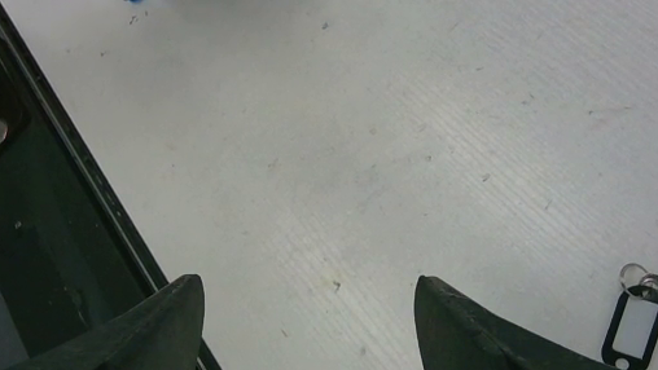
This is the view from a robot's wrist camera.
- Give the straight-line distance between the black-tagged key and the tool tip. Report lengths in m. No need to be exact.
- 0.21 m.
